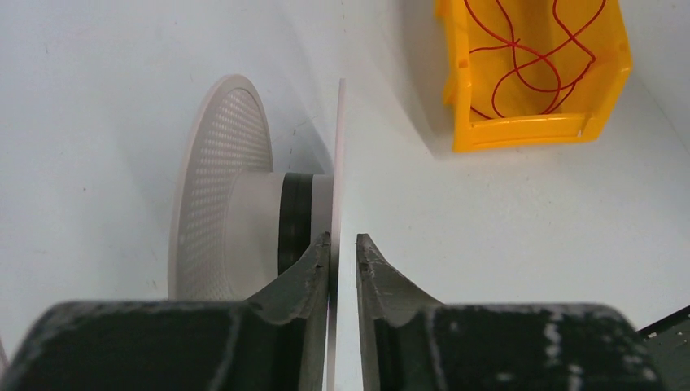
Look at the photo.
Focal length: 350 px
**Question:** Rotate the picture 90 degrees clockwise: which edge, bottom or top, is the white perforated spool now closer to?
A: top
B: bottom
**Answer:** A

**Question:** To fix the centring error on the orange bin at [516, 124], should the camera be rotated right or left?
A: right
B: left
**Answer:** A

**Question:** Suppose the image is cut down the middle and the two halves trade places. Would the white perforated spool then sit in the left-hand half?
A: no
B: yes
**Answer:** A

